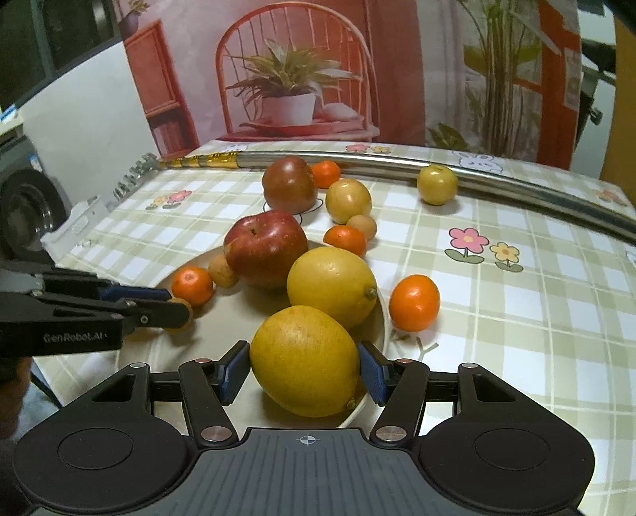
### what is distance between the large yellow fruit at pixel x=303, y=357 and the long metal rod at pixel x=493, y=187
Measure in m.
0.310 m.

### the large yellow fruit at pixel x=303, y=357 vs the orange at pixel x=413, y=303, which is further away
The orange.

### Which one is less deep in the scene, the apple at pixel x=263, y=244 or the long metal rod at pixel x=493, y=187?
The apple.

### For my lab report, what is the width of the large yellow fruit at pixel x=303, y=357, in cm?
5.5 cm.

